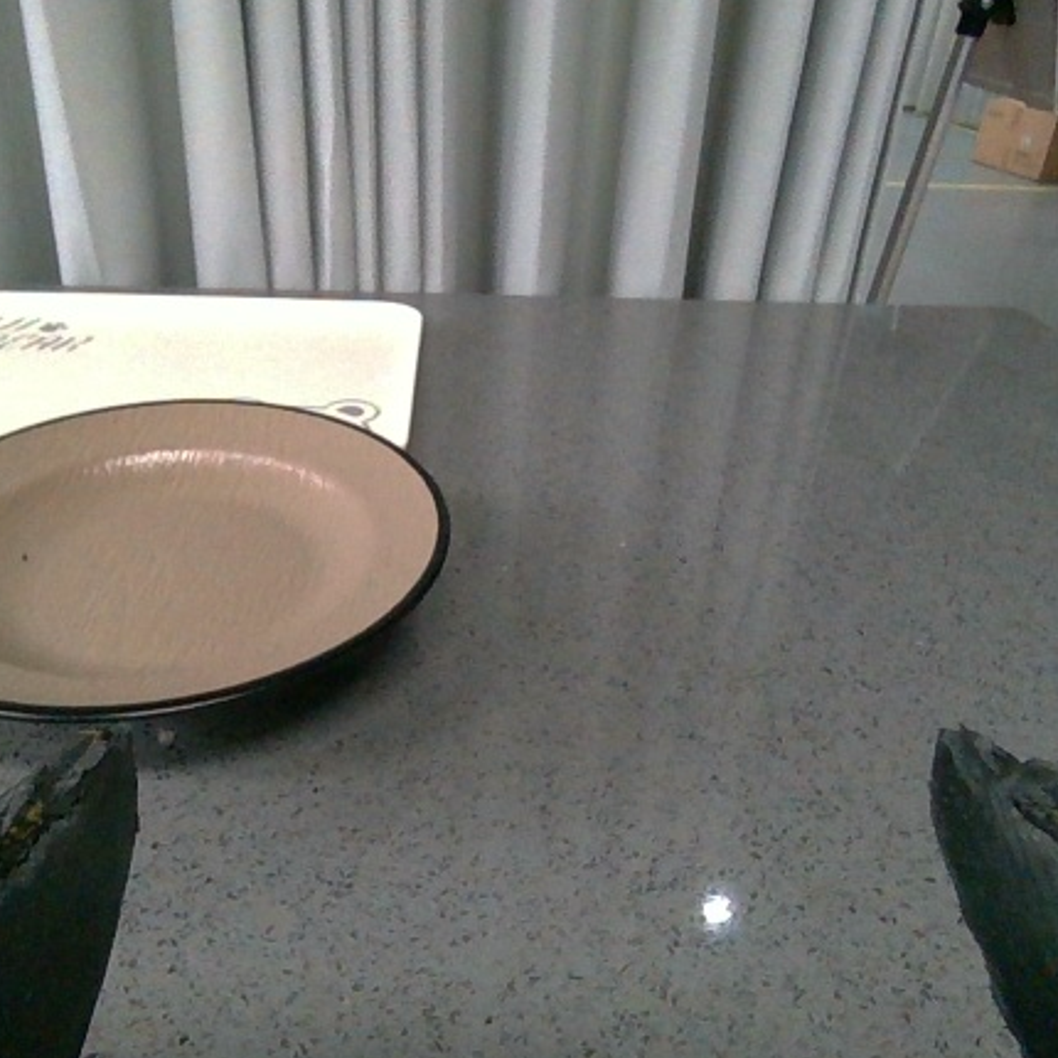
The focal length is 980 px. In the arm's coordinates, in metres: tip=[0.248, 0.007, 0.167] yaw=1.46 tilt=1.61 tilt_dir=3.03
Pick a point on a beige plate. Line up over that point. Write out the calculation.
Beige plate: at (141, 557)
Where the gripper would land: below the image
Gap right in the image: about -0.137 m
Gap up in the image: about 0.285 m
Image right, in the arm's axes = (cos(yaw), sin(yaw)) = (cos(1.46), sin(1.46)) = (0.111, 0.994)
Image up, in the arm's axes = (-sin(yaw), cos(yaw)) = (-0.994, 0.111)
Move = gap right * image right + gap up * image up = -0.137 * (0.111, 0.994) + 0.285 * (-0.994, 0.111) = (-0.298, -0.105) m
Goal = tip + move = (0.248, 0.007) + (-0.298, -0.105) = (-0.050, -0.098) m
Distance to move = sqrt((-0.298)^2 + (-0.105)^2) = 0.316 m
Lined up before the move (within 0.02 m)? 0.316 >= 0.02, so no
